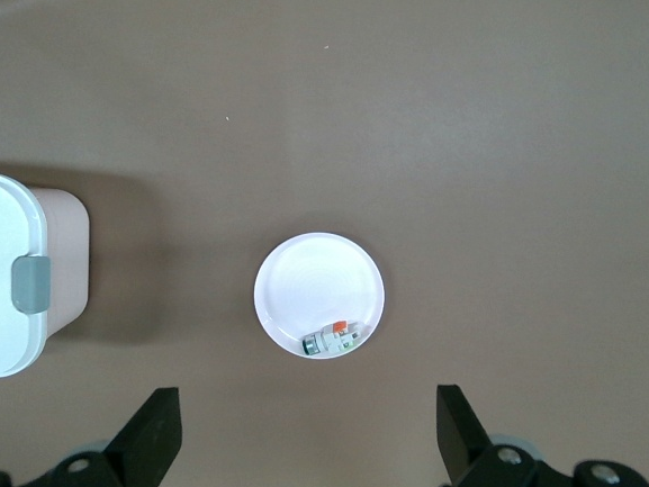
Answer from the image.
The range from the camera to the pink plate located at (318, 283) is 62.7 centimeters.
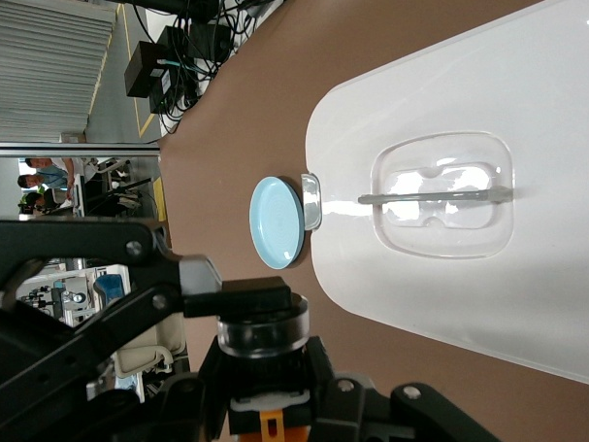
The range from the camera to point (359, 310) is 38.0 centimeters.
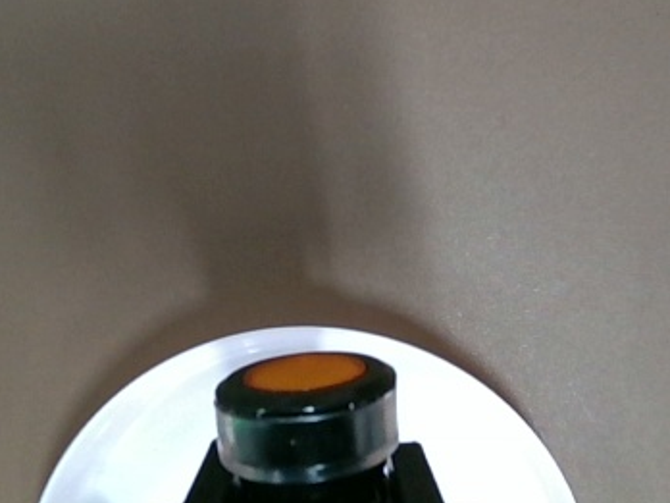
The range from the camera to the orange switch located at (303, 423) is 13.3 centimeters.
